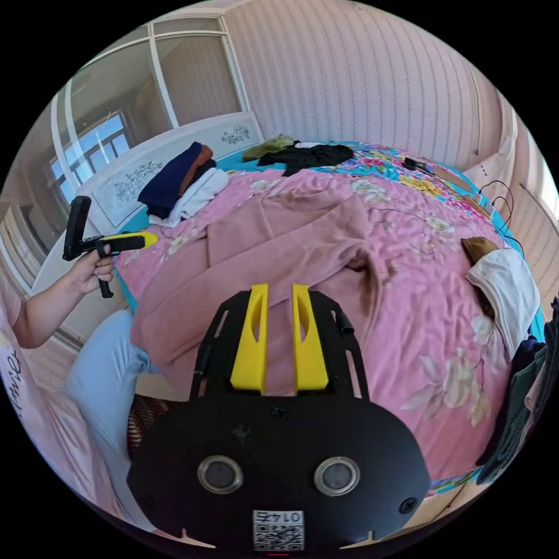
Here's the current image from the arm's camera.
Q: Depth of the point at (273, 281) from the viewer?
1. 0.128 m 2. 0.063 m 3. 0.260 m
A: 3. 0.260 m
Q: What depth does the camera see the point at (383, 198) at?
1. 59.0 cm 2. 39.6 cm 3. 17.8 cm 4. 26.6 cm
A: 2. 39.6 cm
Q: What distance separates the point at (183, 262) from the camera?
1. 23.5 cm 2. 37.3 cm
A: 2. 37.3 cm
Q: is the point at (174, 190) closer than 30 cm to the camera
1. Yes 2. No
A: 2. No
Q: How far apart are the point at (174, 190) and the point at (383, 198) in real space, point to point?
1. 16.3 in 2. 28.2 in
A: 2. 28.2 in
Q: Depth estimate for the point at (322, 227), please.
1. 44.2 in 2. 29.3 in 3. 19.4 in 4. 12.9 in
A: 4. 12.9 in
